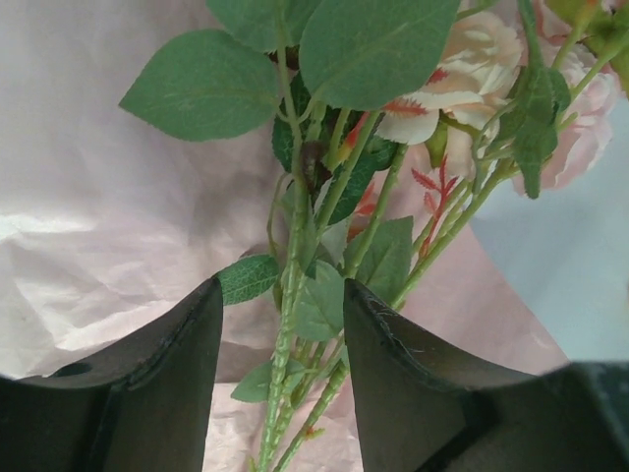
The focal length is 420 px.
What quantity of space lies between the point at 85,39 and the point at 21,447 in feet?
0.386

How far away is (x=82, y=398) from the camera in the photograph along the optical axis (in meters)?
0.046

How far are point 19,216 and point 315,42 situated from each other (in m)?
0.105

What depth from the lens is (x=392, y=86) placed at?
112 mm

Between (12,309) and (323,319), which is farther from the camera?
(323,319)

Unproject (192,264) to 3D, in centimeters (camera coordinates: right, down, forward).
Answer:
(-4.9, 1.1, 16.6)

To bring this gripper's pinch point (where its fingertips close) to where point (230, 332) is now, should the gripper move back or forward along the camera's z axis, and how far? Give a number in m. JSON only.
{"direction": "forward", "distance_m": 0.040}

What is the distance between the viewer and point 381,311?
0.362 feet

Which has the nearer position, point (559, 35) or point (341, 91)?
point (341, 91)

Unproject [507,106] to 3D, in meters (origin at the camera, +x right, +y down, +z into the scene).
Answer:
(0.067, -0.045, 0.150)

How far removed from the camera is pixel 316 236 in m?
0.151

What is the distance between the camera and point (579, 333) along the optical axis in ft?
1.396

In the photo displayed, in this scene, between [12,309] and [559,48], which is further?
[559,48]

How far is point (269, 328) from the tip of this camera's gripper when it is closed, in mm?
58

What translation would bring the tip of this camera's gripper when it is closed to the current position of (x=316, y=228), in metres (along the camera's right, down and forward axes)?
(0.012, -0.021, 0.001)

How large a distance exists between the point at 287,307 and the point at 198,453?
0.066 meters

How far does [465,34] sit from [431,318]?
0.160 m

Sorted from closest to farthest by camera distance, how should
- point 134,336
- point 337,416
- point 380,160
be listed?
point 134,336, point 380,160, point 337,416

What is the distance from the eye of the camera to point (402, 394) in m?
0.074

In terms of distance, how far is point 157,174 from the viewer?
145mm

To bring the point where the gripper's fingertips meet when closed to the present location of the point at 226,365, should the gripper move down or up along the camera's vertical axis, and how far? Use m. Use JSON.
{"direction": "down", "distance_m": 0.042}

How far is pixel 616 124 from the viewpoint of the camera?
31.0 centimetres

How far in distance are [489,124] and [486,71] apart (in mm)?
24

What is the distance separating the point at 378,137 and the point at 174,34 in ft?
0.253

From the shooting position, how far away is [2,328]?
0.136 meters

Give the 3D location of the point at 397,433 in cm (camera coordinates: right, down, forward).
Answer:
(1.5, 3.6, 7.7)

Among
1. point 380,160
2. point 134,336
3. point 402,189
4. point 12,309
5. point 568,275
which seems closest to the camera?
point 134,336
